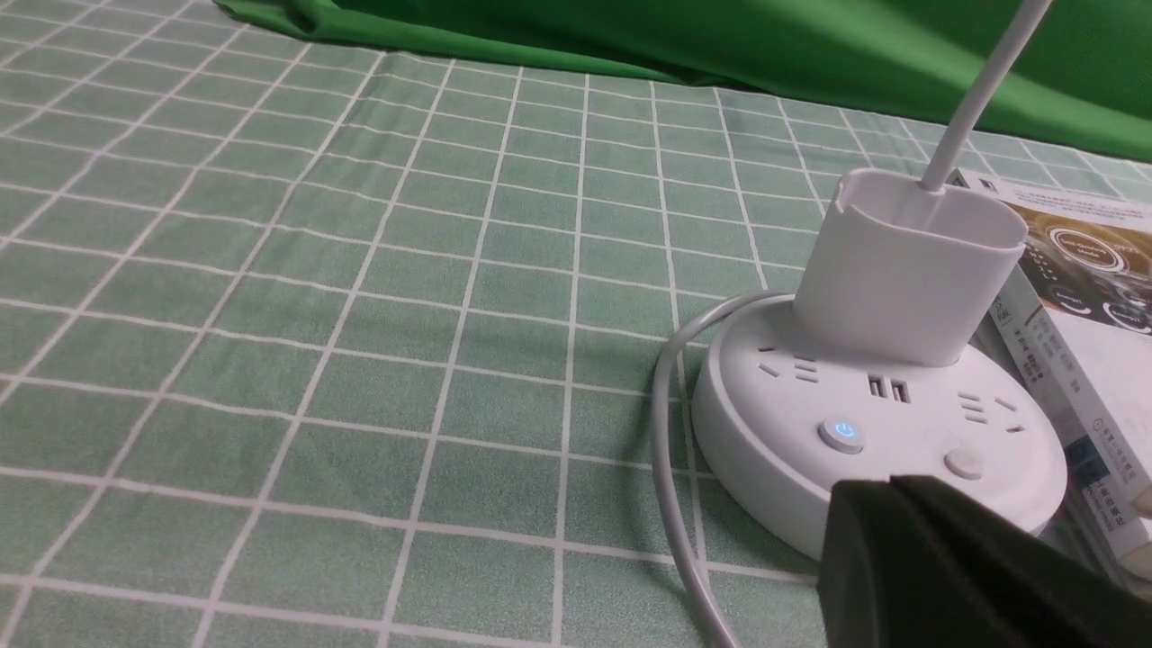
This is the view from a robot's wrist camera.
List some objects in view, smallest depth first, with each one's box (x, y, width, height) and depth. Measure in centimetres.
white round power strip: [691, 297, 375, 263], 28.6 cm
white cardboard box: [973, 316, 179, 286], 30.6 cm
white power adapter: [652, 0, 415, 648], 31.5 cm
white cardboard box: [951, 170, 201, 409], 35.6 cm

